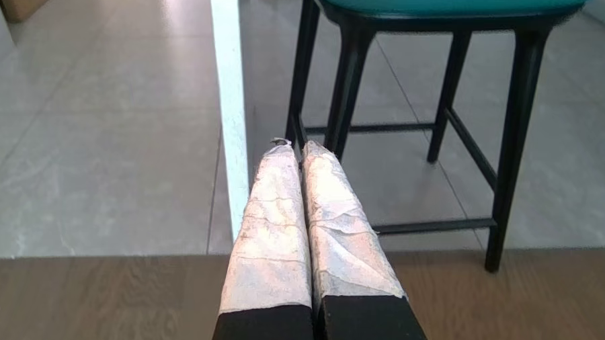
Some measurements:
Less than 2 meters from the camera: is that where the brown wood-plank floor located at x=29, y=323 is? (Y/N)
Y
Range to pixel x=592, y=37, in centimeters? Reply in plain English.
Looking through the camera, pixel x=592, y=37 is about 192.8 centimeters away.
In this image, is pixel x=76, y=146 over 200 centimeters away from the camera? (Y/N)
N
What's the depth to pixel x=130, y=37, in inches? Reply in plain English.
Pixel x=130, y=37 sits 73.4 inches from the camera.
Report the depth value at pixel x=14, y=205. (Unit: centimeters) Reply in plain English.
Along the camera's viewing axis, pixel x=14, y=205 is 103.5 centimeters out.
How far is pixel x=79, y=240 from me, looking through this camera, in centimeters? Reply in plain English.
Looking through the camera, pixel x=79, y=240 is about 96.1 centimeters away.
